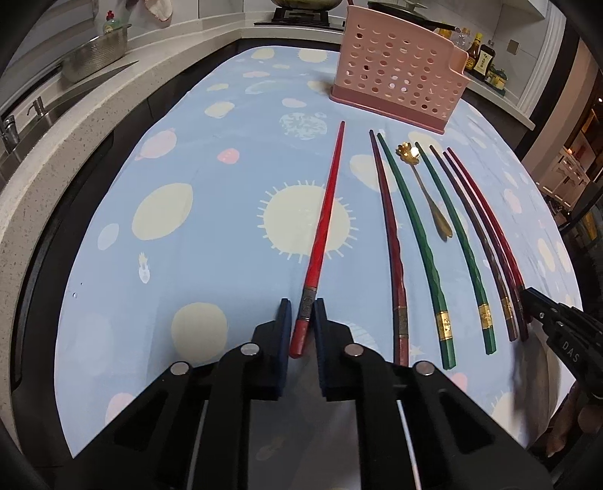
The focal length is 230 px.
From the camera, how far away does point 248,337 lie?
0.116 metres

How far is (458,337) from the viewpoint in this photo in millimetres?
124

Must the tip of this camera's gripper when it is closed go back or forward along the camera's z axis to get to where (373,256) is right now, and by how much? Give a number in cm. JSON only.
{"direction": "forward", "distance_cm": 2.0}

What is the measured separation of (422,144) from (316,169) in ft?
0.531

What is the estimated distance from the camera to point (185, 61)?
0.921 feet

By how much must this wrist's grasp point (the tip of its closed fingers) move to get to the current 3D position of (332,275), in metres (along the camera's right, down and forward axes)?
(0.019, -0.016, 0.010)

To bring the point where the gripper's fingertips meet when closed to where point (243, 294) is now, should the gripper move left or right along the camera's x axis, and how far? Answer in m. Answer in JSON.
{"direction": "left", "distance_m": 0.033}

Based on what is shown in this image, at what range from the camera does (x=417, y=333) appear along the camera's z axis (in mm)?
125

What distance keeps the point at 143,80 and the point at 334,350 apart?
1.207 ft

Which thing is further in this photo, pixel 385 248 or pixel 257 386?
pixel 385 248

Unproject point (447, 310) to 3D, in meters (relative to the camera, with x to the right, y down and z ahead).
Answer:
(0.100, 0.045, 0.133)

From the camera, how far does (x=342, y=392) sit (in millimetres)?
61

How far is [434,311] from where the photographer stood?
0.437ft

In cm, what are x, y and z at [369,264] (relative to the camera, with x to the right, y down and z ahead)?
(4.5, 1.3, 14.8)

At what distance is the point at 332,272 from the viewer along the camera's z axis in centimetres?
14.2

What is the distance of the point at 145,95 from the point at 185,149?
0.536ft

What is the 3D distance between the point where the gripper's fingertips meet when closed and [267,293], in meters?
0.021

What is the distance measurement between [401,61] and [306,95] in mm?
139

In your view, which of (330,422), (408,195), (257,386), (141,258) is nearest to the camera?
(257,386)

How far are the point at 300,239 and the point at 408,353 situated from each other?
0.100 metres

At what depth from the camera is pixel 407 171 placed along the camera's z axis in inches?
8.11

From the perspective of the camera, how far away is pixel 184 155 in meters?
0.180

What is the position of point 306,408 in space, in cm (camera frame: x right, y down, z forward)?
(0.2, 8.5, 9.9)

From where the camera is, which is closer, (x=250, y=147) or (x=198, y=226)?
(x=198, y=226)

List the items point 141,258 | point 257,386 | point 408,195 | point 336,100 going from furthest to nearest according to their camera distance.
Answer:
point 336,100 → point 408,195 → point 141,258 → point 257,386

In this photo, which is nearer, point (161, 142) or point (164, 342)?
point (164, 342)

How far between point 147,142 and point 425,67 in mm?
341
